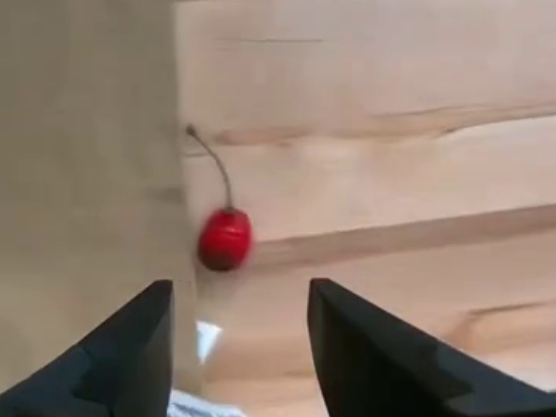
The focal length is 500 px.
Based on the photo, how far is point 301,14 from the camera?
0.176 metres

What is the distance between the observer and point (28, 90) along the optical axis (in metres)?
0.158

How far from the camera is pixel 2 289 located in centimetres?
17.6

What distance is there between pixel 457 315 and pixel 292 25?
14.0 centimetres

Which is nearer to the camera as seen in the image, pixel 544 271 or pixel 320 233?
pixel 320 233

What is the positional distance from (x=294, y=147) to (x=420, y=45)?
58 millimetres

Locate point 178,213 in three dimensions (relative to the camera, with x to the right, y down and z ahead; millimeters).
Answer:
(-37, 2, 184)

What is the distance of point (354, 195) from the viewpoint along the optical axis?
20.2 cm

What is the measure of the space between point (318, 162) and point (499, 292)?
3.95 inches

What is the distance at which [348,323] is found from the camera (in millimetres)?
86

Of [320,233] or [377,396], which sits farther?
[320,233]

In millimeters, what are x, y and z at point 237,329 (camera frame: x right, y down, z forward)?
(-17, 49, 204)

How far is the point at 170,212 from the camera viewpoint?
0.601ft

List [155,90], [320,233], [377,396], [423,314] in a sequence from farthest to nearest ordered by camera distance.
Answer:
[423,314] > [320,233] > [155,90] > [377,396]

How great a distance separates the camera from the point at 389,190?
0.674 feet

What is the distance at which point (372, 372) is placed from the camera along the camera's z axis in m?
0.078

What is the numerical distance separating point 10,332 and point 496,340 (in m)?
0.207

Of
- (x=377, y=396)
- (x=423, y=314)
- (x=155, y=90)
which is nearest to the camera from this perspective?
(x=377, y=396)

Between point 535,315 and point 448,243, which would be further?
point 535,315

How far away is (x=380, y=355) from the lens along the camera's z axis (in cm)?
7.5

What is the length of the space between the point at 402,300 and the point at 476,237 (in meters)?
0.039

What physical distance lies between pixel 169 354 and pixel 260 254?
0.355ft

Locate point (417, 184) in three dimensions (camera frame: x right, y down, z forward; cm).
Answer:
(5.3, -0.9, 20.6)
